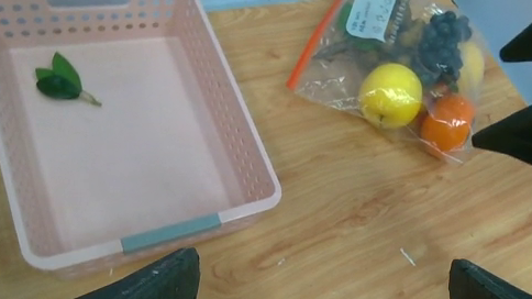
the yellow round fruit at pixel (391,90) est. width ... 0.077 m
deeper of the orange and the leaf at pixel (62,68) ... the orange
distance camera to the basket ... 0.456 m
